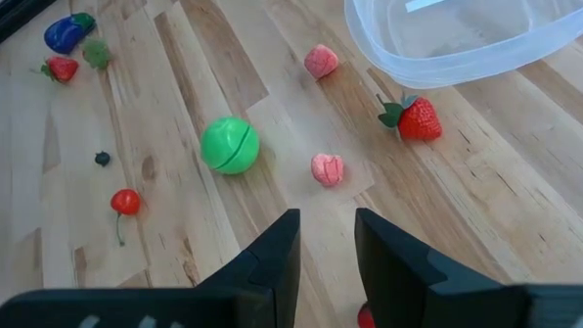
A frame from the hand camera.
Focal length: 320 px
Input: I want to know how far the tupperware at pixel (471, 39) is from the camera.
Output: 26 cm
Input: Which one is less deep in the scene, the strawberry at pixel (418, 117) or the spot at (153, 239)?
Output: the strawberry at pixel (418, 117)
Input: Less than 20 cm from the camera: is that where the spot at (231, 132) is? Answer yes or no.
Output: no
